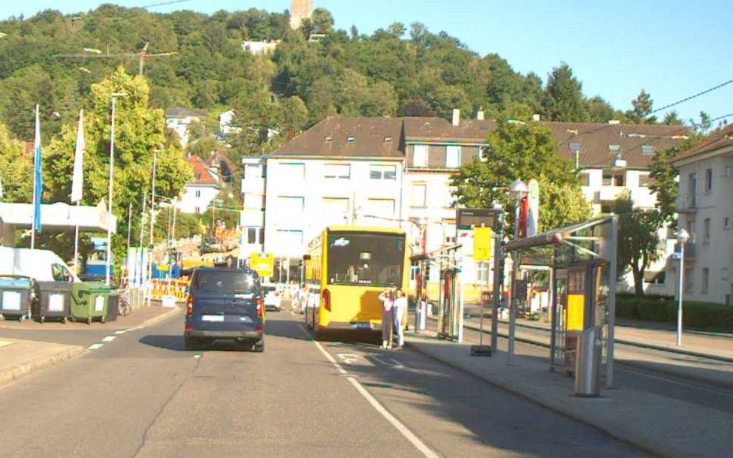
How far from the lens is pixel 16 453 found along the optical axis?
1121 centimetres

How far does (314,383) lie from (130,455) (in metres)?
9.58

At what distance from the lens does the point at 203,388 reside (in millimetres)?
19142

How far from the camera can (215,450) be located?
11.8 meters

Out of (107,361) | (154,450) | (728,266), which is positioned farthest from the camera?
(728,266)

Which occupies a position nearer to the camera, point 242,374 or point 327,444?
point 327,444

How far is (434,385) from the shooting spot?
21477 millimetres

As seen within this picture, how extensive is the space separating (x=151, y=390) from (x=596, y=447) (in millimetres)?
8055

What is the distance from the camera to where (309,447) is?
12208 mm

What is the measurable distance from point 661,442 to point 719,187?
63.8 m

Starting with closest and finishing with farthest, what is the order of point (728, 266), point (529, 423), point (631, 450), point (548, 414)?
point (631, 450)
point (529, 423)
point (548, 414)
point (728, 266)

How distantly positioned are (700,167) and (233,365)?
57922mm

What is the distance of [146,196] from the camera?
77.6 meters

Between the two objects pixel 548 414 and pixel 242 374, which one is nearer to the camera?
pixel 548 414

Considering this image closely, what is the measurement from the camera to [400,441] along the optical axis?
1307cm

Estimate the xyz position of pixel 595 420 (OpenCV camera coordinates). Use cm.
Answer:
(296, 236, 1587)

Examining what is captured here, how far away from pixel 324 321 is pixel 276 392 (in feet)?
53.2

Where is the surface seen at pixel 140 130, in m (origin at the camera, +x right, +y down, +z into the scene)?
(-14.63, -6.06, 77.77)

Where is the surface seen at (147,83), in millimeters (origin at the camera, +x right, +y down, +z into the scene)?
(-14291, -9055, 78785)

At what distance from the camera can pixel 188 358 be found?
26.7 metres

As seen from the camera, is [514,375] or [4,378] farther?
[514,375]

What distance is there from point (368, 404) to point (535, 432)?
125 inches

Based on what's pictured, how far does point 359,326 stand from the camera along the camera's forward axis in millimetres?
34794
